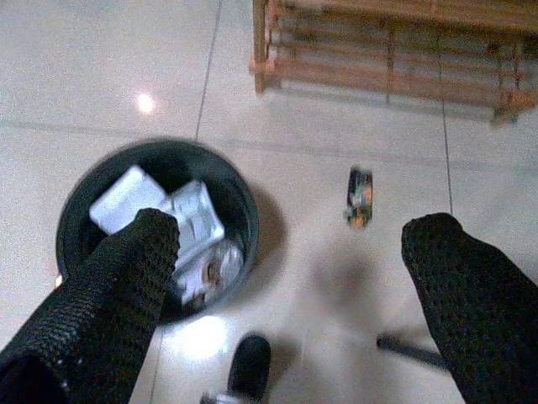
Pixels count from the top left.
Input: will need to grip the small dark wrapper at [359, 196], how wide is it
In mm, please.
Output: Just about 50 millimetres.
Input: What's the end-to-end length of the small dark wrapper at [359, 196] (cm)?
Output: Probably 12.1 centimetres.
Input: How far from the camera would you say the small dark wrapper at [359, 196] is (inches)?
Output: Somewhere near 26.1 inches.
